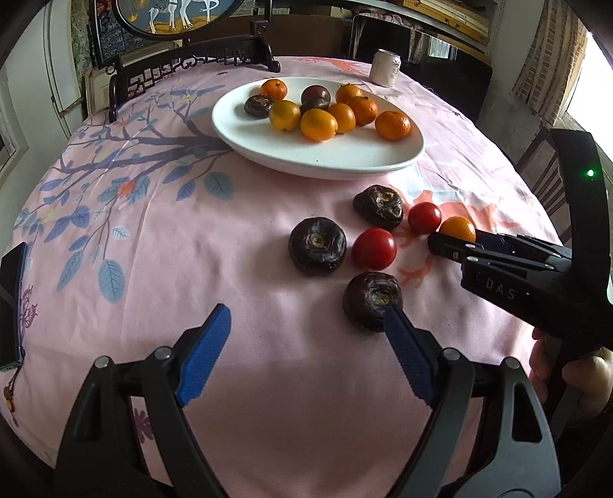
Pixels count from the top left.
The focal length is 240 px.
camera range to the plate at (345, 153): 241 mm
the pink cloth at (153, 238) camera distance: 165 mm
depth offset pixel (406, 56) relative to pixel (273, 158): 1601 mm
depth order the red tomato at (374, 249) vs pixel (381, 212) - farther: pixel (381, 212)
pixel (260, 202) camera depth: 197 mm
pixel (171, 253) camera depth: 160 mm
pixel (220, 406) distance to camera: 106 mm
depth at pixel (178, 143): 242 mm
